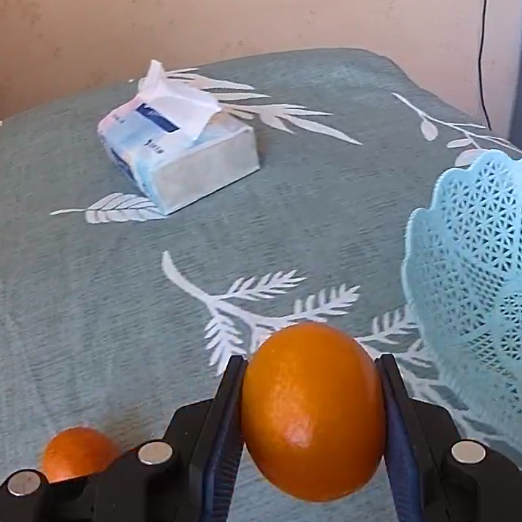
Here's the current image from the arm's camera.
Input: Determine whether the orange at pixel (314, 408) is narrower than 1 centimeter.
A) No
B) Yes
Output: A) No
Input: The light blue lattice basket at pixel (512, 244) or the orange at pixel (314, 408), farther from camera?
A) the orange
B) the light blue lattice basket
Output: B) the light blue lattice basket
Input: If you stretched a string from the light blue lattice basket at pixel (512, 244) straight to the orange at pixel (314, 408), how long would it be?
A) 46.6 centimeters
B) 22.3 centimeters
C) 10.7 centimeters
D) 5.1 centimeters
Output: B) 22.3 centimeters
